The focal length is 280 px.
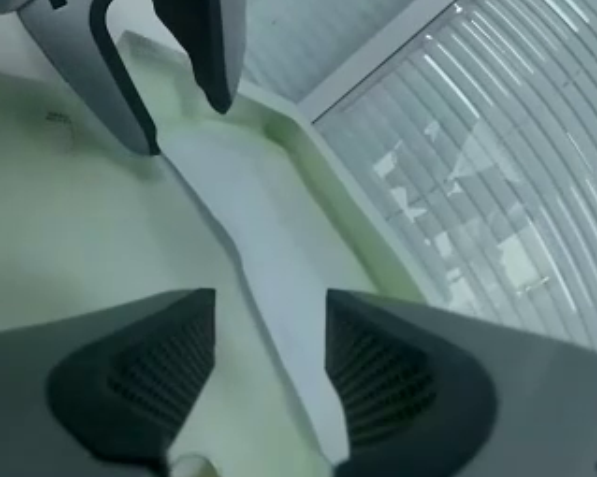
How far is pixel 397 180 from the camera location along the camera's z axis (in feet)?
1.128

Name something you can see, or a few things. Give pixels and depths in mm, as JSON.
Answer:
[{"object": "sheet", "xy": [266, 251], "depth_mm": 229}]

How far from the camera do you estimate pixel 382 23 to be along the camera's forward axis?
0.290 meters

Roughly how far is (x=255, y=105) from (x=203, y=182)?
0.103 m

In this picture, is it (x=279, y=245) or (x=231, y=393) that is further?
(x=279, y=245)

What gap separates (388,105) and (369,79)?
41 mm

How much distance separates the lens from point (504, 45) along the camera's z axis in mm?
243

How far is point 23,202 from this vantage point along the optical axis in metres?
0.102

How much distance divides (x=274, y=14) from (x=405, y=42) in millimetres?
216

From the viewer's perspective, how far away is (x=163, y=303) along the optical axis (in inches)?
3.55

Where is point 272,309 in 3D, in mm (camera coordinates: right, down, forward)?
(-18, 51, 205)

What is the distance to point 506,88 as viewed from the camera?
260mm

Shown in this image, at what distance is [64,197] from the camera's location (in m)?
0.120

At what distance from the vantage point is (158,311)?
83 mm

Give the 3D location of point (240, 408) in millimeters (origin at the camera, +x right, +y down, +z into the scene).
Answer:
(-30, 98, 156)

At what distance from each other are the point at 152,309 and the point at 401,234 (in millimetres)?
328

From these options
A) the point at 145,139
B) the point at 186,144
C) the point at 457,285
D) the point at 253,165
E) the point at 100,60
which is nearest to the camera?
the point at 100,60

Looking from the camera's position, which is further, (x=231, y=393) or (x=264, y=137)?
(x=264, y=137)
